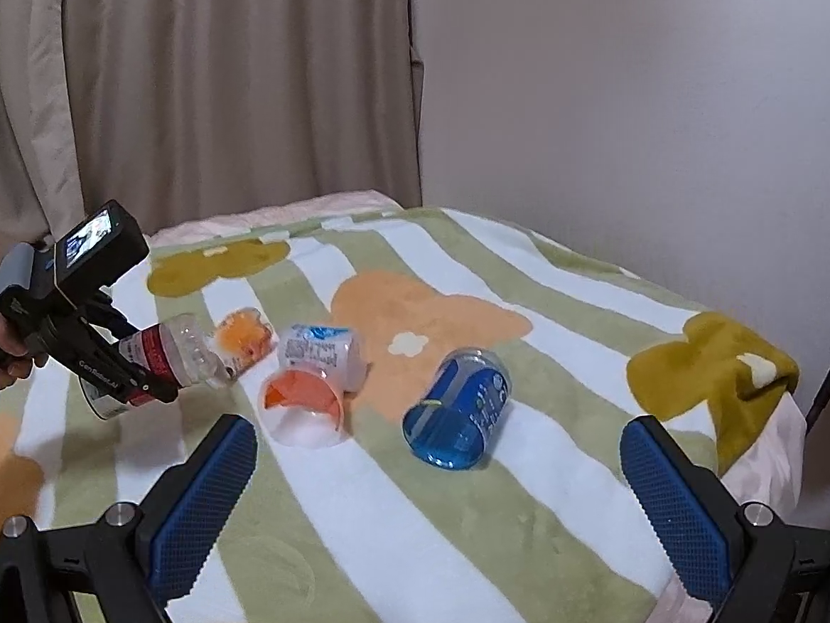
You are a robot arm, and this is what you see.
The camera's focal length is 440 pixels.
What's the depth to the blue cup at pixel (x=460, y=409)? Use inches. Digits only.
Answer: 11.8
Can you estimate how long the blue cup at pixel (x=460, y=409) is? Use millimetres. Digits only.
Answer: 99
